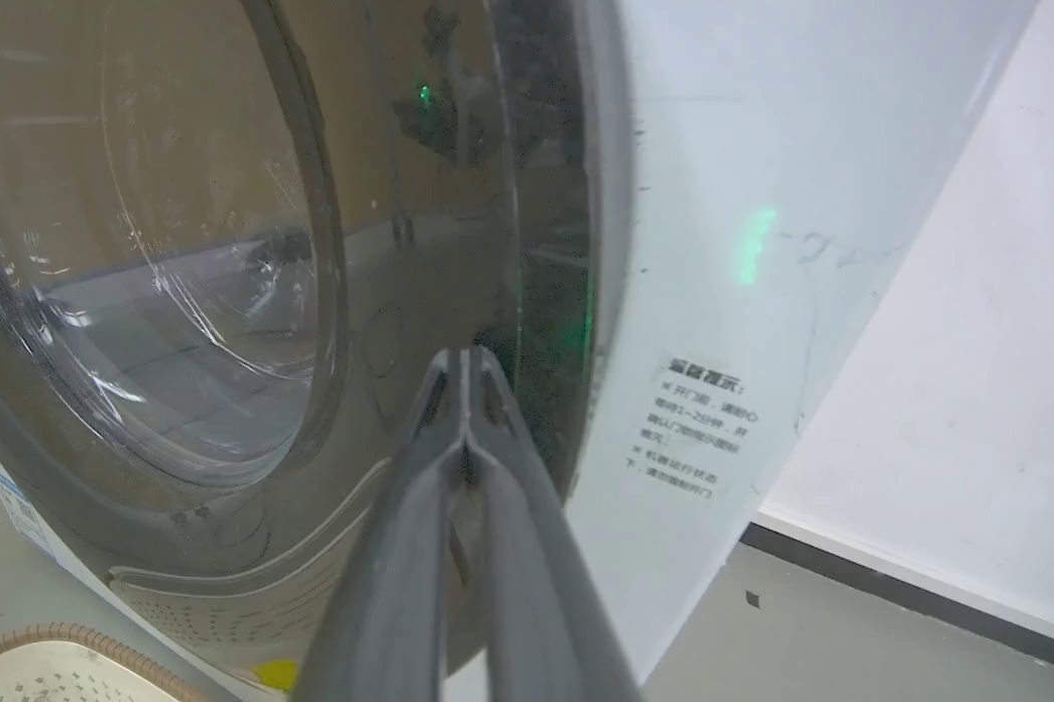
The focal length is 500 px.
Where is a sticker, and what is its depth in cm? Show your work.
Location: (698, 418)
Edge pixels: (647, 408), (739, 450)
Size in the image = √((739 - 647)² + (450 - 408)²) = 101 px
Actual size ≈ 3.1 cm
Distance from the camera = focal length · actual size / size in the image = 500 · 3.1 / 101 = 15.3 cm
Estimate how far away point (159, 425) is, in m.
0.304
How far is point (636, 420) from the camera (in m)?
0.166
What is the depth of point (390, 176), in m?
0.128
